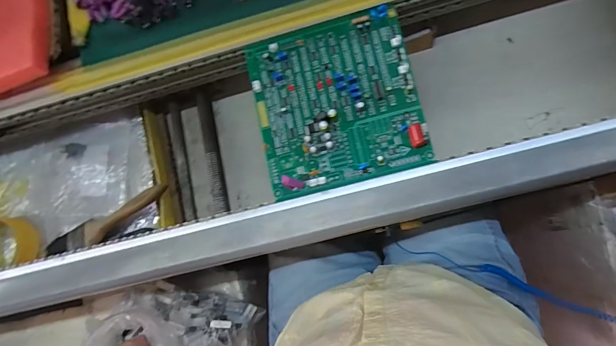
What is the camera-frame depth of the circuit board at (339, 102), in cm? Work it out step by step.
Edge pixels: (258, 123), (415, 82)
Real size across the view ~ 17.7 cm
Apparent size = sqrt((415 - 258)**2 + (123 - 82)**2) = 162 px
Focal length ~ 350 px
Depth = focal length * real size / apparent size = 350 * 17.7 / 162 = 38.2 cm
